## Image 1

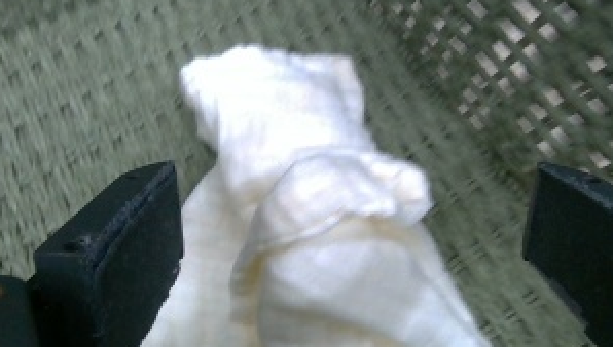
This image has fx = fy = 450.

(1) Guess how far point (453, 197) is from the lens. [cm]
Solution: 19.1 centimeters
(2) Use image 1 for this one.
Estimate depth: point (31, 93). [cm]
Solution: 21.2 centimeters
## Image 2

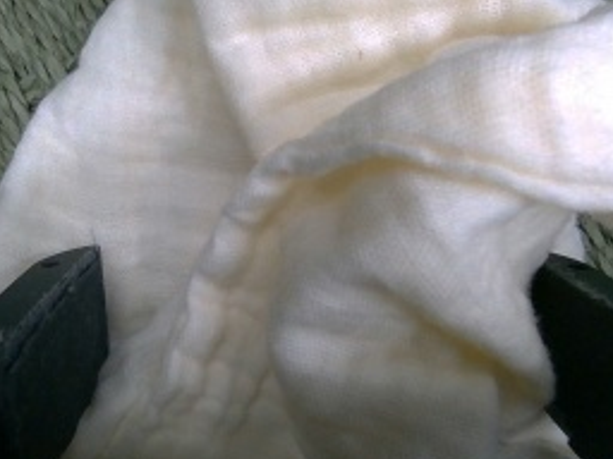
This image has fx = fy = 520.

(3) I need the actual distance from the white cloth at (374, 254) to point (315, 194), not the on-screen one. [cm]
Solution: 1.4 centimeters
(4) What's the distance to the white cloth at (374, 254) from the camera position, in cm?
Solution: 7.2 centimeters
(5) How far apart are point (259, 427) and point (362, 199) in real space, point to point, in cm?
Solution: 4.3 centimeters
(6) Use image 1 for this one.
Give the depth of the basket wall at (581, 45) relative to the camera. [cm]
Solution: 12.8 centimeters
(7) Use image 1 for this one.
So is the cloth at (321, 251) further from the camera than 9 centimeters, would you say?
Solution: Yep
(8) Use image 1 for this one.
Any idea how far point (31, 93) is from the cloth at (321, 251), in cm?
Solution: 17.1 centimeters
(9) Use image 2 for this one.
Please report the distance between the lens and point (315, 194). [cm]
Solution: 8.0 centimeters
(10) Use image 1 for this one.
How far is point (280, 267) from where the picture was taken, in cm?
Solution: 12.5 centimeters
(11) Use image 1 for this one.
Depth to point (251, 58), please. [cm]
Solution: 18.8 centimeters
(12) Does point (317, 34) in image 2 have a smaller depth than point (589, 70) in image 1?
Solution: Yep
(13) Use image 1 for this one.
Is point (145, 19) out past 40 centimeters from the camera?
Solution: Nope
